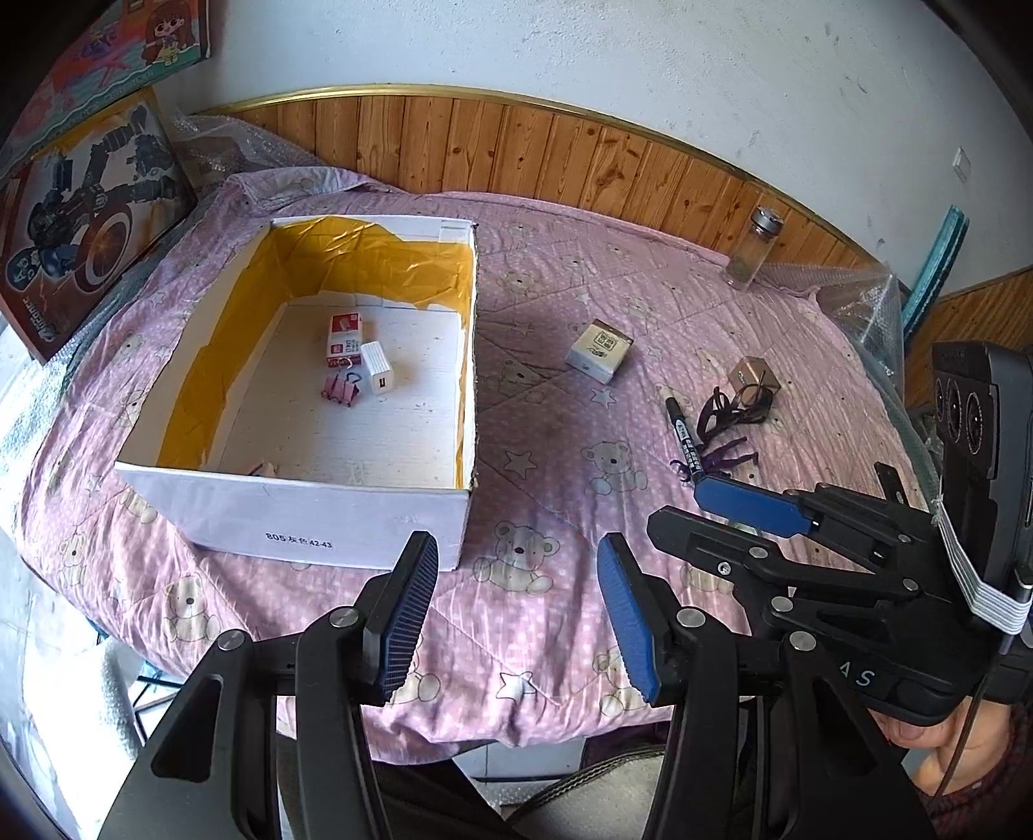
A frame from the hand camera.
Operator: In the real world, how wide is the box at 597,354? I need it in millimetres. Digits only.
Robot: 53
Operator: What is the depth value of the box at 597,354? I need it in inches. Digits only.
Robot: 16.4
